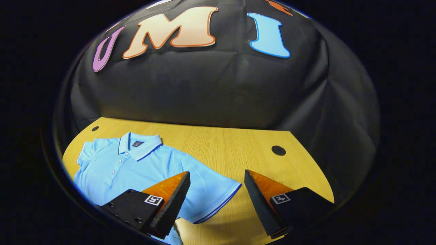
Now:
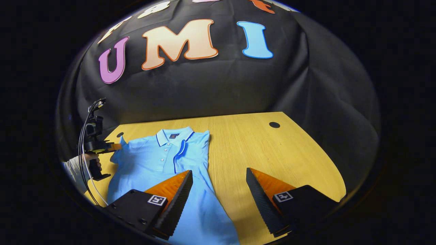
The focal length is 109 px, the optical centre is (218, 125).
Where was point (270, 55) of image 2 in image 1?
[286, 54]
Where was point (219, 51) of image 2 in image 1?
[217, 39]
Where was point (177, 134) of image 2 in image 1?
[142, 142]
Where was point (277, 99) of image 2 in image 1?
[286, 114]
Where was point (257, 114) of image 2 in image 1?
[256, 132]
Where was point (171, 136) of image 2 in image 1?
[134, 144]
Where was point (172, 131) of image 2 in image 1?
[139, 137]
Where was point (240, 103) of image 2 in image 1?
[236, 114]
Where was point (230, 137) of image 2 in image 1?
[207, 164]
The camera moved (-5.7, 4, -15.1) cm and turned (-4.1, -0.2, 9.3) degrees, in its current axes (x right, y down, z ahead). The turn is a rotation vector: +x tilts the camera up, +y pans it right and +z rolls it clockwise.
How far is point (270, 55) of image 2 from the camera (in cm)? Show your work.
In image 1: (286, 54)
Lens distortion: too large to triangulate
Depth ≈ 39.0 cm
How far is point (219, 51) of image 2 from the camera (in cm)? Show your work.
In image 1: (217, 39)
Lens distortion: too large to triangulate
Depth ≈ 37.4 cm
